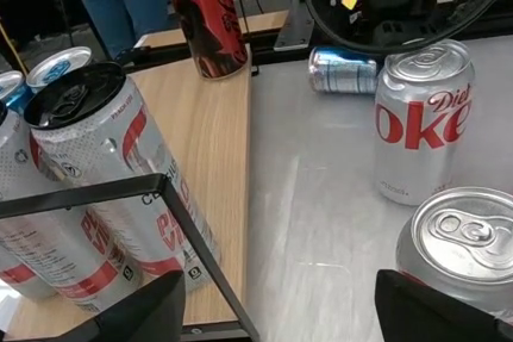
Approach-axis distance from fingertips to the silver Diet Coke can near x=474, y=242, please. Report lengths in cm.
5.8 cm.
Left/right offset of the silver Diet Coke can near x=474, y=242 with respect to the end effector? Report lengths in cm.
9.2 cm right.
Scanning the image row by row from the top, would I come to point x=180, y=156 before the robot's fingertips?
Yes.
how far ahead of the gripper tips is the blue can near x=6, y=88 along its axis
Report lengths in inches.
7.7 in.
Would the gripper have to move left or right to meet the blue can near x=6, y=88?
Left.
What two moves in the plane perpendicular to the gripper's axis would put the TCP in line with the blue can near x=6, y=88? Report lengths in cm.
18.1 cm left and 4.9 cm up.
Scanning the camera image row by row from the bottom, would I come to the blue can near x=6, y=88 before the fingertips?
No.
